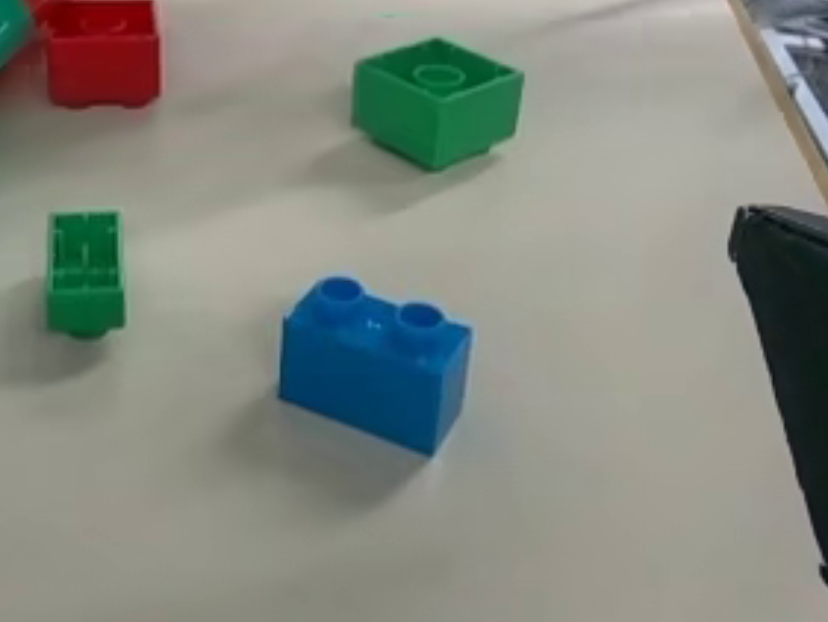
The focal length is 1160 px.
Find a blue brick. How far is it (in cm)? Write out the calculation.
Location: (366, 364)
Edge pixels: (283, 325), (464, 395)
Apparent size = sqrt((464 - 283)^2 + (395 - 325)^2) = 194 px
Actual size: about 3.6 cm
Distance from the camera = focal length * actual size / apparent size = 1160 * 3.6 / 194 = 21.5 cm
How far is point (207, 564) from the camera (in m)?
0.190
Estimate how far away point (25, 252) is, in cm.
27.2
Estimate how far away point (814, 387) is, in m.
0.088
